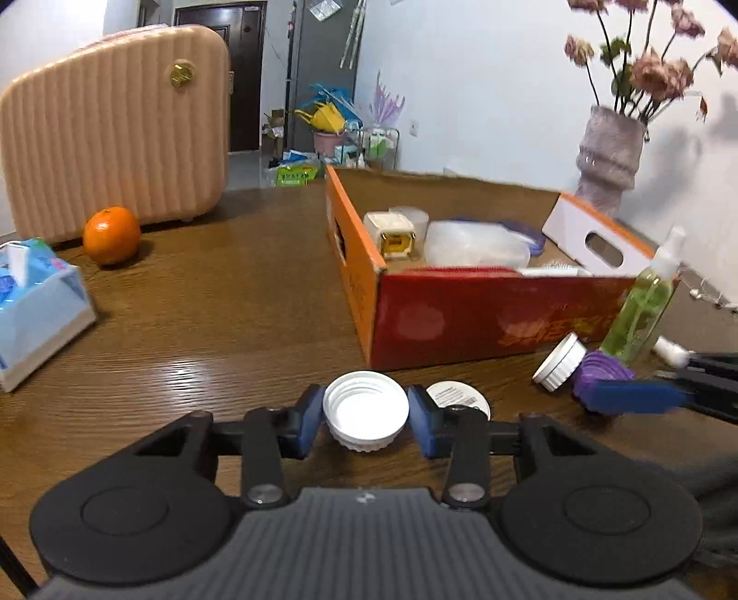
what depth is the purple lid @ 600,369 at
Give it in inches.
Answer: 7.9 inches
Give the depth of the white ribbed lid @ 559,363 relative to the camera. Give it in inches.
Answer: 7.4 inches
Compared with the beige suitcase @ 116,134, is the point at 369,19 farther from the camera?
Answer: Yep
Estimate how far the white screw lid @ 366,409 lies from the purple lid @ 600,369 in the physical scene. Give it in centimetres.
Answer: 17.3 centimetres
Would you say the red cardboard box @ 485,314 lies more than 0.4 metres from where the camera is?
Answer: Nope
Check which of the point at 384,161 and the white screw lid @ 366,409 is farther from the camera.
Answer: The point at 384,161
